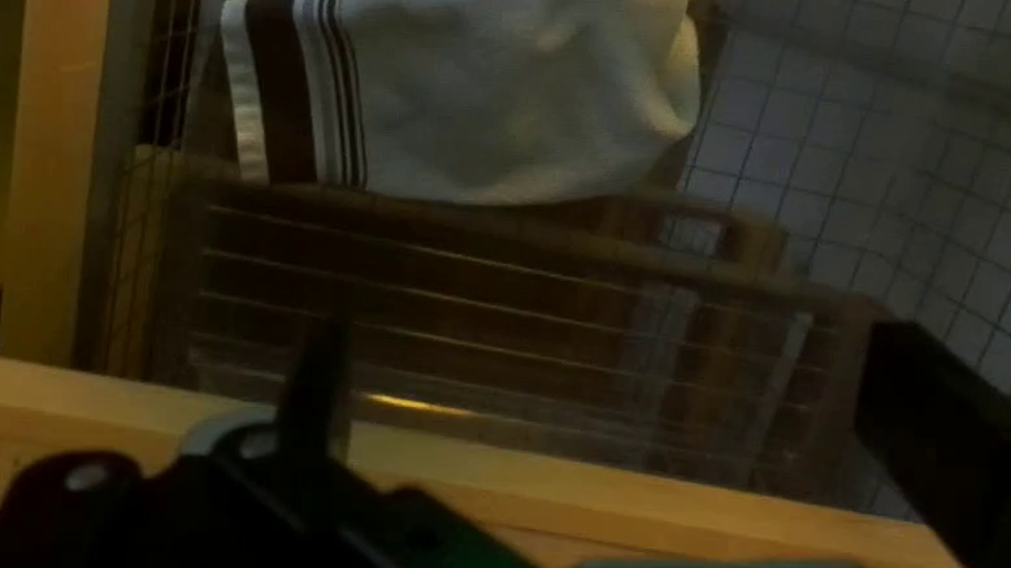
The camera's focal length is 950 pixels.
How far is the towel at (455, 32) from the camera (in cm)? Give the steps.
Real size ≈ 28.3 cm
Edges: (221, 19), (696, 47)
Size in the image = √((696 - 221)² + (47 - 19)²) = 476 px
Distance from the camera = focal length · real size / size in the image = 950 · 28.3 / 476 = 56.5 cm
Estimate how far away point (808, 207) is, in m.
0.686
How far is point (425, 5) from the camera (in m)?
0.536
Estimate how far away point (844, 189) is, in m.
0.675
